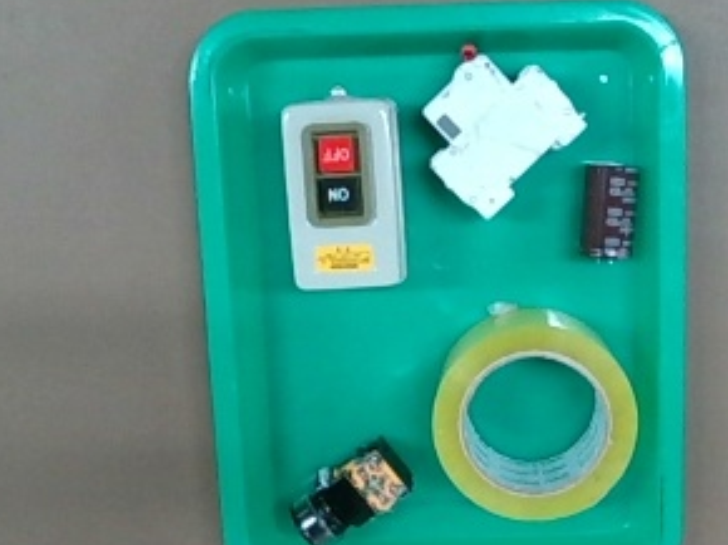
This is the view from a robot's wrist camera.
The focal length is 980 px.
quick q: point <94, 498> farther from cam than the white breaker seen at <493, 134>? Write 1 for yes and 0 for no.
1

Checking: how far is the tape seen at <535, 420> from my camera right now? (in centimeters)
Its depth is about 56.5 centimeters.

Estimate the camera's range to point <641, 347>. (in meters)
The depth is 0.543 meters.

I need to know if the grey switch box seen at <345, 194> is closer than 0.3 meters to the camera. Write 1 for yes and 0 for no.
0

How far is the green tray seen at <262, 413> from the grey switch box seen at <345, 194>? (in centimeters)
Around 14.7 centimeters, point to point.

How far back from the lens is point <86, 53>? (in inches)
It's 22.0 inches away.

